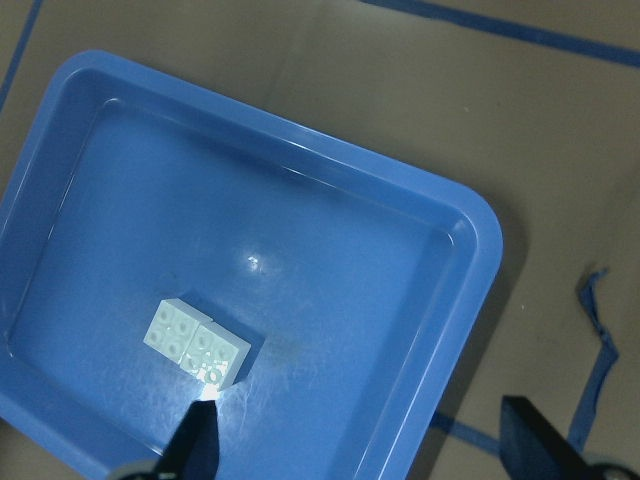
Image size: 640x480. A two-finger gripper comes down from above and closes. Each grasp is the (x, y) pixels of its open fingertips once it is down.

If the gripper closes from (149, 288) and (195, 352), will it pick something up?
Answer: No

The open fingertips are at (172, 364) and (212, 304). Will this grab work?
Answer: Yes

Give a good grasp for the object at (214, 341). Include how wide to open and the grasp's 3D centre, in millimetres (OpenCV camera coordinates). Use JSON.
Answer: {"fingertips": [[183, 376], [220, 306]], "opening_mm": 55, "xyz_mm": [-82, 70, 318]}

